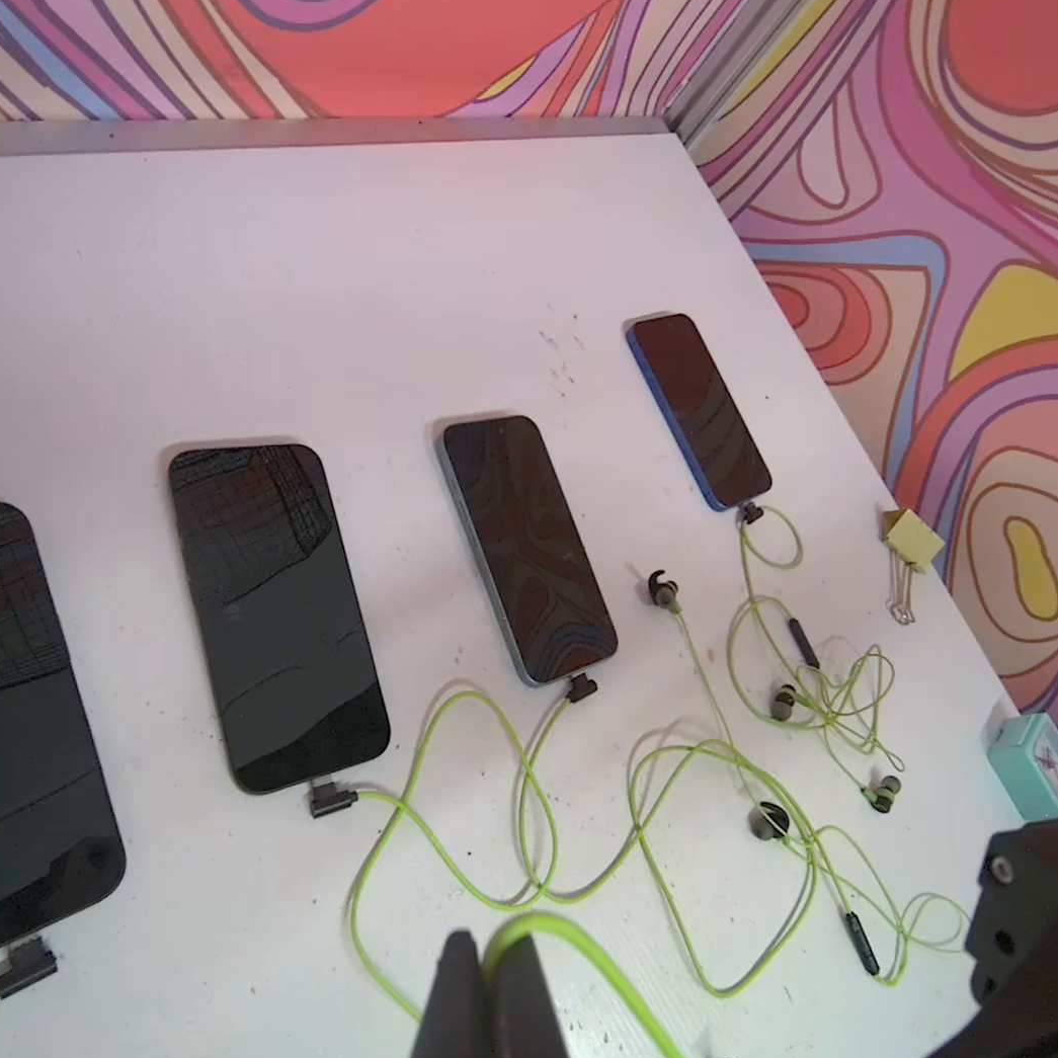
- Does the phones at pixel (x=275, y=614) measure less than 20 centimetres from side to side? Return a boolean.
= True
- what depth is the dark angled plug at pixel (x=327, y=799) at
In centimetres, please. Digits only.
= 29.1
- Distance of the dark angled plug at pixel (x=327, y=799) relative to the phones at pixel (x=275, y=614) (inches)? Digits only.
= 3.1
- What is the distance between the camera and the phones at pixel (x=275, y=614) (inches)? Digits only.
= 12.0
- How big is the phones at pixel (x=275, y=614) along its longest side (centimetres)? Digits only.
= 14.8
